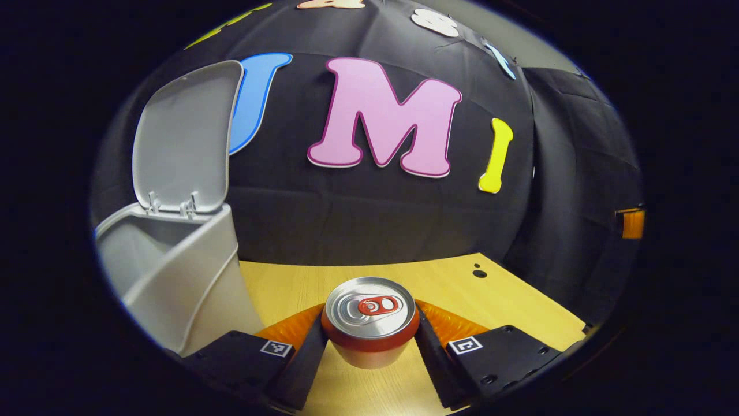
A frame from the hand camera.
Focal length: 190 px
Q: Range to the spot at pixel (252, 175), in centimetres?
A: Approximately 34 cm.
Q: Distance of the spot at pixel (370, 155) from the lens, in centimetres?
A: Approximately 39 cm.
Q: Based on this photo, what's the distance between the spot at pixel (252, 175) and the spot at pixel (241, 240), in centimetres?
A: Approximately 21 cm.
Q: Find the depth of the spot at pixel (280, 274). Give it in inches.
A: Approximately 18 in.
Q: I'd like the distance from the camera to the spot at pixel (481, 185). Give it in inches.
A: Approximately 20 in.
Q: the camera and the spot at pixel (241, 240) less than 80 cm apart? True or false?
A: True.
